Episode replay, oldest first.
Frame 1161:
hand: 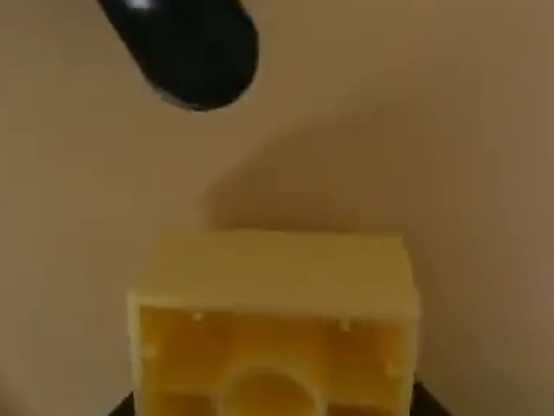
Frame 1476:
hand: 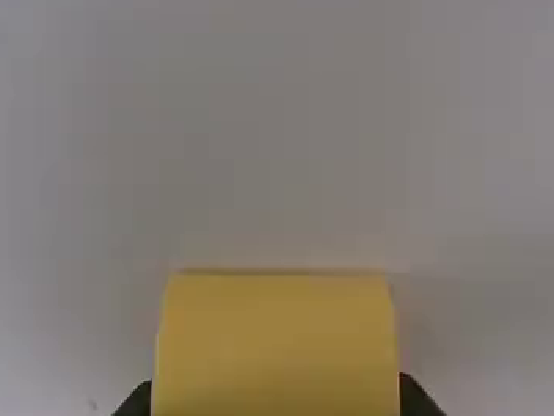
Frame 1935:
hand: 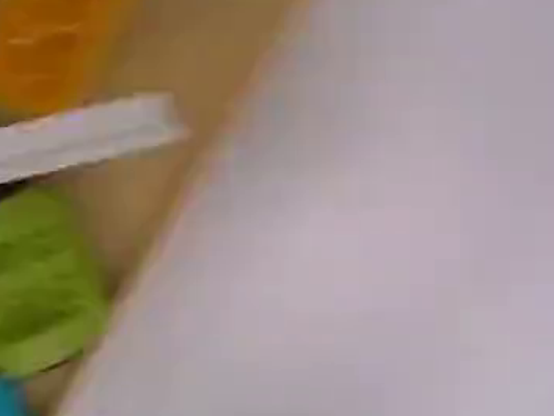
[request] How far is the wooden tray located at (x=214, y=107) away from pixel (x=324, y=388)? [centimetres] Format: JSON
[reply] {"result_cm": 11.8}
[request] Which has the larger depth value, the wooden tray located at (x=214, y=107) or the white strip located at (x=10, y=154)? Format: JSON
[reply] {"result": "wooden tray"}
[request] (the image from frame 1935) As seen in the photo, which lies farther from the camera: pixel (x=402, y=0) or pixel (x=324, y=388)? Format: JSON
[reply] {"result": "pixel (x=324, y=388)"}
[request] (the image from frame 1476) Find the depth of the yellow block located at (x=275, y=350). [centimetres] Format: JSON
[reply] {"result_cm": 8.1}
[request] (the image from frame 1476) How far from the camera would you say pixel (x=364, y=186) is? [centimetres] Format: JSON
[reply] {"result_cm": 8.5}
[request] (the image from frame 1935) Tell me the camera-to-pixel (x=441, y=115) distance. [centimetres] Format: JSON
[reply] {"result_cm": 21.7}
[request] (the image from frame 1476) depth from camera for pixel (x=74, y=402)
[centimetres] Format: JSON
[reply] {"result_cm": 11.3}
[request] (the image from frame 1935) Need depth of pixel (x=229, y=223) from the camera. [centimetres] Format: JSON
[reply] {"result_cm": 22.3}
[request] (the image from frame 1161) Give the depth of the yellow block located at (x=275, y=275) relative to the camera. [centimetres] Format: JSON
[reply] {"result_cm": 7.6}
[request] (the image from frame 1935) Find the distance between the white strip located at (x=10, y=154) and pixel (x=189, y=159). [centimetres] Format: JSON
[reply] {"result_cm": 6.0}
